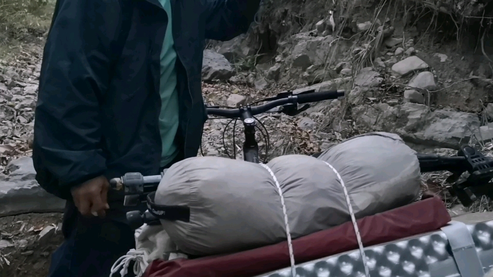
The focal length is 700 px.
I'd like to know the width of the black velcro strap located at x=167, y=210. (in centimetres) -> 2.5
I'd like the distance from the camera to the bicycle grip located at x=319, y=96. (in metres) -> 1.941
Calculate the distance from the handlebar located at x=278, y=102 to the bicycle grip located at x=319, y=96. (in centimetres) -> 11.7
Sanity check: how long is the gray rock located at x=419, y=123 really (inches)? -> 21.5
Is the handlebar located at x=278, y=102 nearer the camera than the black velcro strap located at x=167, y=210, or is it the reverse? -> black velcro strap
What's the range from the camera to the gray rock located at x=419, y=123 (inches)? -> 120.8
